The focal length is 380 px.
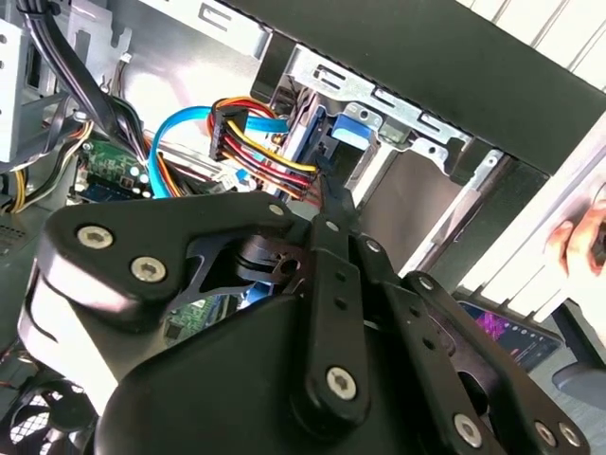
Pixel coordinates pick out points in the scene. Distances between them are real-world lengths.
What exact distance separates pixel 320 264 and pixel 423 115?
0.300 feet

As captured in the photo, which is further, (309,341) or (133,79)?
(133,79)

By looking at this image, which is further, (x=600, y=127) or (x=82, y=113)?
(x=600, y=127)

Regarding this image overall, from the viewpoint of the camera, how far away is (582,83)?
0.142 meters

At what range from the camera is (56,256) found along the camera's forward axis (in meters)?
0.067

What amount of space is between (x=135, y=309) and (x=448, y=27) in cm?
13.6

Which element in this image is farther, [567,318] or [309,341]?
[567,318]

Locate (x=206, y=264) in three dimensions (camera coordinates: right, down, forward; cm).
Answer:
(-2.5, 1.1, 10.0)

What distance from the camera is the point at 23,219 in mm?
336

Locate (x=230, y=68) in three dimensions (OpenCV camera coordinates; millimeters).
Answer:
(-58, -127, 303)

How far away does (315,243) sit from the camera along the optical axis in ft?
0.365

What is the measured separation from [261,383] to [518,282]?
16.66 inches

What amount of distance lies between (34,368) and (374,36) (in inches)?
16.92

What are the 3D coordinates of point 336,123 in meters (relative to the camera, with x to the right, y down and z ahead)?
(0.015, -0.045, 0.165)

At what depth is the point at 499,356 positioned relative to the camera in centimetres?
9.9

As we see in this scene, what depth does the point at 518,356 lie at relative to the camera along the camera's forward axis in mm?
451

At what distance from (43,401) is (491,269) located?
46.7 centimetres

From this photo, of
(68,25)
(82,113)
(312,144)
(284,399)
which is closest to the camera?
(284,399)

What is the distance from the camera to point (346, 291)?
0.090 metres

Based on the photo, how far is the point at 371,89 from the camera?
0.147 meters

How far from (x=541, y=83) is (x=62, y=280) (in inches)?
6.58

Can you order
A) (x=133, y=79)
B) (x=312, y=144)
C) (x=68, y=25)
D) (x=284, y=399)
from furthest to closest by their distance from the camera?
1. (x=133, y=79)
2. (x=68, y=25)
3. (x=312, y=144)
4. (x=284, y=399)

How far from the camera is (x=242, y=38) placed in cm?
13.9
